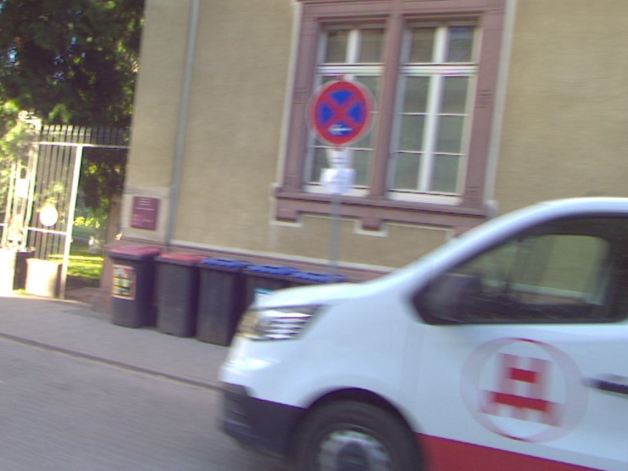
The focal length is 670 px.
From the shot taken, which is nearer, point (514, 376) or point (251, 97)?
point (514, 376)

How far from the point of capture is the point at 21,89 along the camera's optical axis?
1114cm

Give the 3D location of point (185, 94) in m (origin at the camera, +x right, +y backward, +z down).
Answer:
(-1.88, -9.62, -1.99)

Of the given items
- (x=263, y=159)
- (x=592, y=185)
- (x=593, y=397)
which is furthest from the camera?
(x=263, y=159)

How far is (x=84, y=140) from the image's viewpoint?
40.1 feet

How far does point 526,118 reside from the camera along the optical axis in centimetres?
834

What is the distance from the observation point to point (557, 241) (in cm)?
368

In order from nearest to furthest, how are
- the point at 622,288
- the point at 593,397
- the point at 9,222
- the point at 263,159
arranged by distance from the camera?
the point at 593,397
the point at 622,288
the point at 263,159
the point at 9,222

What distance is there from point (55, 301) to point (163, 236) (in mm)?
2564

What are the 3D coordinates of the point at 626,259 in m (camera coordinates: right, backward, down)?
(2.11, -5.14, 0.16)

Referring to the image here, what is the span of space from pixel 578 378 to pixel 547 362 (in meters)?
0.15

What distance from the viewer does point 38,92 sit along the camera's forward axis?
36.2ft

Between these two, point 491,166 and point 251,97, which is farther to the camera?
point 251,97

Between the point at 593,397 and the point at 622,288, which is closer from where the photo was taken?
the point at 593,397

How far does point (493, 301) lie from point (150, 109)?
718 cm

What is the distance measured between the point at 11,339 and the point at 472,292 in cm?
563

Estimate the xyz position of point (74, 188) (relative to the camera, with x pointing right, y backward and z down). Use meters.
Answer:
(-4.49, -11.95, -0.85)

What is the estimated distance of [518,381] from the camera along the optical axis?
3.66 meters

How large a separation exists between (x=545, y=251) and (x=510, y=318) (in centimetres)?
38

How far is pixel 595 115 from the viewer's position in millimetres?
8171

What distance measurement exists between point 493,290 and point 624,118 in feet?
16.9

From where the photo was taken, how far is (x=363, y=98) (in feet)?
20.8

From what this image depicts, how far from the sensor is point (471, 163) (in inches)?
334
